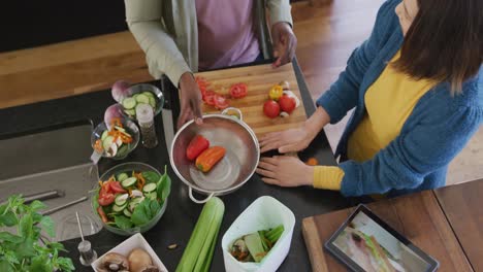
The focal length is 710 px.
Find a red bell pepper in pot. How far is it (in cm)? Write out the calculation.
Location: (210, 158)
Edge pixels: (196, 167), (223, 147)
Apparent size = sqrt((223 - 196)^2 + (167 - 147)^2) = 34 px
Actual size: about 9.2 cm
Depth = focal length * actual size / apparent size = 710 * 9.2 / 34 = 192.1 cm
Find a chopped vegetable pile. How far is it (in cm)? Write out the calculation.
Location: (132, 198)
Edge pixels: (97, 211), (170, 182)
Apparent size = sqrt((170 - 97)^2 + (211 - 182)^2) = 79 px
Actual size: about 20.6 cm
Depth = focal length * actual size / apparent size = 710 * 20.6 / 79 = 185.1 cm
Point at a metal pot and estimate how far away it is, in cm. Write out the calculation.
Location: (227, 166)
Edge pixels: (178, 176), (254, 134)
Apparent size = sqrt((254 - 178)^2 + (176 - 134)^2) = 87 px
Actual size: about 24.7 cm
Depth = focal length * actual size / apparent size = 710 * 24.7 / 87 = 201.6 cm
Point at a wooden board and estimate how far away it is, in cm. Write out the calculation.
Location: (257, 95)
Edge pixels: (197, 73), (306, 116)
Apparent size = sqrt((306 - 197)^2 + (116 - 73)^2) = 117 px
Actual size: about 35.7 cm
Depth = focal length * actual size / apparent size = 710 * 35.7 / 117 = 216.6 cm
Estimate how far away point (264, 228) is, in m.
1.81
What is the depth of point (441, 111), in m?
1.73
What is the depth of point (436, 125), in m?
1.74
